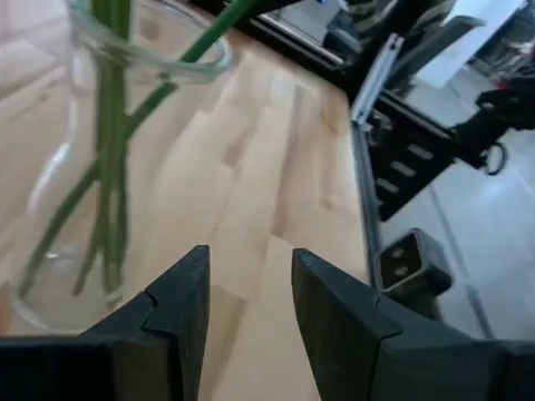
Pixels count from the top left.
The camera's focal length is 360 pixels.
Prompt: is it lined up with the vase within 50 mm or not
Yes or no?
Response: No

Prompt: How far should I advance the hand so its fingertips are level with the vase, in mm? Reply in plain English.
Response: The vase: 30 mm.

